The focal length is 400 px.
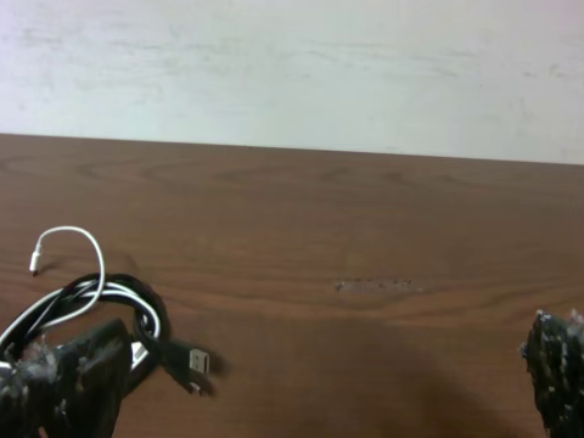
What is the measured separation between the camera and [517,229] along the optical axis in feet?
1.398

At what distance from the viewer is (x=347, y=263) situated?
0.377 metres

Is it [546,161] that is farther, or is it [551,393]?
[546,161]

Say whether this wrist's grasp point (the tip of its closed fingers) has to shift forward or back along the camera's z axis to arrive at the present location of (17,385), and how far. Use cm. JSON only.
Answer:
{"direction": "back", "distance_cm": 2.5}

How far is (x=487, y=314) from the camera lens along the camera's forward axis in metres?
0.319

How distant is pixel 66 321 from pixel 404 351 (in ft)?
0.854

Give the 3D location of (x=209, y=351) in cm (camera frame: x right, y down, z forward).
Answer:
(-6.0, 9.7, 29.5)

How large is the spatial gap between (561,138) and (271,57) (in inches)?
17.42

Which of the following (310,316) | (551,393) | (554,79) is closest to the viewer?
(551,393)

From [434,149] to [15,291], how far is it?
536mm

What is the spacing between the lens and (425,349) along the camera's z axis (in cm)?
29.0

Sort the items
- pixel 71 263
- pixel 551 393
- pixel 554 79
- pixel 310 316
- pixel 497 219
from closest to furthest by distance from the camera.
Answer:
pixel 551 393
pixel 310 316
pixel 71 263
pixel 497 219
pixel 554 79

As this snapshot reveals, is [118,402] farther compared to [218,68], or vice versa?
[218,68]

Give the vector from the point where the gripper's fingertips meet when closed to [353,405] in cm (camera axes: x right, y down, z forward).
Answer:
(3.4, 8.8, 16.1)

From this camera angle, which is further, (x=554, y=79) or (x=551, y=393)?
(x=554, y=79)

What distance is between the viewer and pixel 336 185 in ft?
1.669

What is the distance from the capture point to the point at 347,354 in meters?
0.289

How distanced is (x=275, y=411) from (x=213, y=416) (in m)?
0.039

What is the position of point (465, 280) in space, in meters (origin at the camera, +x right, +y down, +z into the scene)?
(0.161, 0.057, 0.356)

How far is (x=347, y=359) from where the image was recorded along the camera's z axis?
28.6 centimetres

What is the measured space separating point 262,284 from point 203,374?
10.5 centimetres

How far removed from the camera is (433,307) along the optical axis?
328mm

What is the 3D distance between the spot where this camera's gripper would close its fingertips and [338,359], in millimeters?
205

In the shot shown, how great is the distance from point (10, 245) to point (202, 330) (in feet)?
0.777

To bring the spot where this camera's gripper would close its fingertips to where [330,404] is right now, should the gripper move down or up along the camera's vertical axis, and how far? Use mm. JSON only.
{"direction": "down", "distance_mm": 87}

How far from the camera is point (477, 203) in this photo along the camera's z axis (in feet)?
1.548

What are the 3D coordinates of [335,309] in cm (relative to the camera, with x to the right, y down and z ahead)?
(3.6, 7.5, 32.6)
